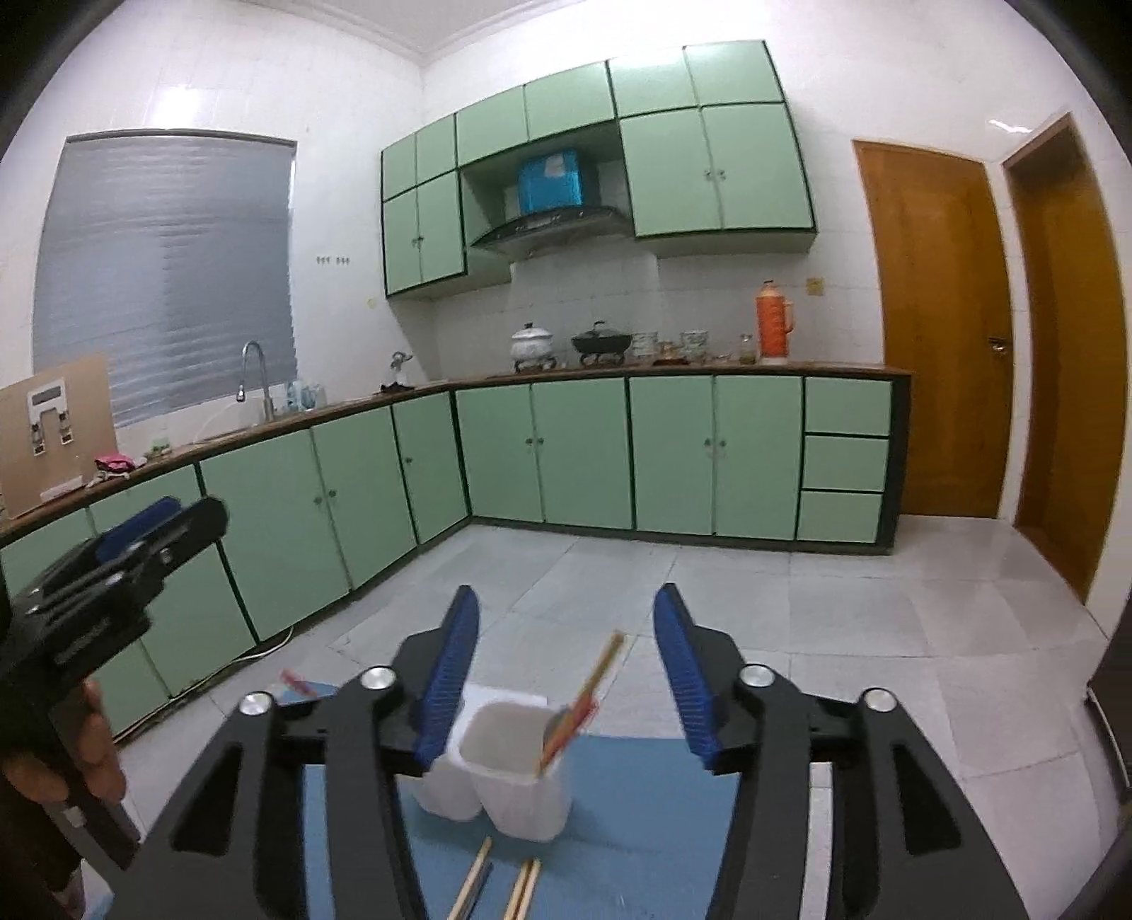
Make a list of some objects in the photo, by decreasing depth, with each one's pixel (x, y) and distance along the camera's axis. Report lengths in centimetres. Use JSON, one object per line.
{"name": "green cabinet", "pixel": [497, 436], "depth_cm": 216.3}
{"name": "white pot", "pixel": [531, 343], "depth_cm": 215.8}
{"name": "green cabinet", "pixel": [429, 456], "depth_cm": 207.2}
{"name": "green cabinet", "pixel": [581, 437], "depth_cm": 196.9}
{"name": "black range hood", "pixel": [521, 238], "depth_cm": 192.8}
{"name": "green cabinet", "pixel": [672, 423], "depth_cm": 176.4}
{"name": "green cabinet", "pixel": [497, 123], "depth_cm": 169.8}
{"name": "green cabinet", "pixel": [358, 459], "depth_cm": 165.8}
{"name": "green cabinet", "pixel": [758, 421], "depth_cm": 160.2}
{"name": "green cabinet", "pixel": [672, 187], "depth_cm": 151.6}
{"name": "orange thermos", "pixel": [774, 313], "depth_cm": 150.6}
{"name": "green cabinet", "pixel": [281, 549], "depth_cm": 133.0}

